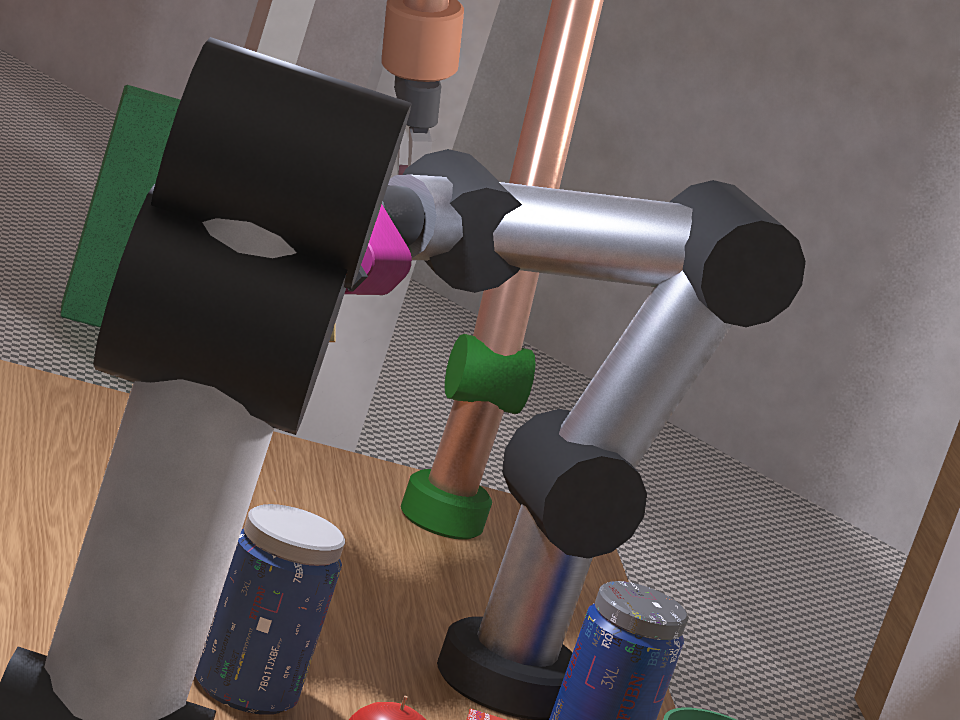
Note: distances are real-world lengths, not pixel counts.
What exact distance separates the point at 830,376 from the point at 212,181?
3764 mm

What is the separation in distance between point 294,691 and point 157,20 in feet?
13.773

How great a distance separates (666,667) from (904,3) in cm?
310.9

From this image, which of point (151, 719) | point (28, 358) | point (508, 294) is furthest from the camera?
point (28, 358)

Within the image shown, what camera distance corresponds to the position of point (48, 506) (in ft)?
8.263

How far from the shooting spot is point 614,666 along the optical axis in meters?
2.329

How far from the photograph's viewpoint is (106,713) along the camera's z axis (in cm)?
175.2

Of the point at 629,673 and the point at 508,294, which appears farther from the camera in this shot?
the point at 508,294

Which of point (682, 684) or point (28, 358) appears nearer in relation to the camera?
point (682, 684)

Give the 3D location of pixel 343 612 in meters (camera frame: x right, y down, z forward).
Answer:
(-0.107, 0.197, 2.503)

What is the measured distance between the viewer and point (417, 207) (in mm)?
2352

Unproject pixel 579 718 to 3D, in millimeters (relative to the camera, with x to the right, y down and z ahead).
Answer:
(73, 262, 2347)

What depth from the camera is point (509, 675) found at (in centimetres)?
240.0

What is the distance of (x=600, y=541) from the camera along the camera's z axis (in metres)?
2.385

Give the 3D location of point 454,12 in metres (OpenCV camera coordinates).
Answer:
(-0.024, -0.329, 3.033)

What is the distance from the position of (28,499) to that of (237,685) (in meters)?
0.341

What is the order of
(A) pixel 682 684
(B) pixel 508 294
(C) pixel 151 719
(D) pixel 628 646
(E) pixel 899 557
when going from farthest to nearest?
(E) pixel 899 557, (A) pixel 682 684, (B) pixel 508 294, (D) pixel 628 646, (C) pixel 151 719

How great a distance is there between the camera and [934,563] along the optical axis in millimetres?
4424

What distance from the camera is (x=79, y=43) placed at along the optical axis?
21.271 feet

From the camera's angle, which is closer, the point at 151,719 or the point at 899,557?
the point at 151,719

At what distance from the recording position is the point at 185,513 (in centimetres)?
174.2

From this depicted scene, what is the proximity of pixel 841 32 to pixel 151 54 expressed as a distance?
5.259 ft

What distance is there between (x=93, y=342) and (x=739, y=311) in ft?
9.221
